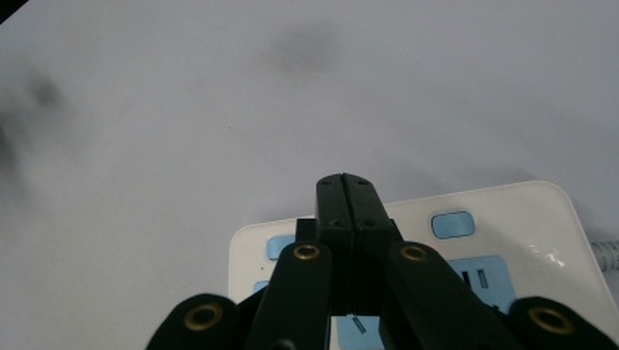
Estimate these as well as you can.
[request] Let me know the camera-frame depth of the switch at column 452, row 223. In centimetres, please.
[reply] 14.9 cm.
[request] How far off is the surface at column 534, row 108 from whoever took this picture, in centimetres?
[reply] 18.4 cm.
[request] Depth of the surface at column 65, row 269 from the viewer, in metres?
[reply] 0.243 m.
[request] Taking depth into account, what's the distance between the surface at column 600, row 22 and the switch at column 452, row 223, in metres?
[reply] 0.161 m.
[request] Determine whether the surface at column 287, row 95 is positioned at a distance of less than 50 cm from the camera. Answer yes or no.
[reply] Yes.
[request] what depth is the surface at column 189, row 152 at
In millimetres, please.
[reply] 248 mm.
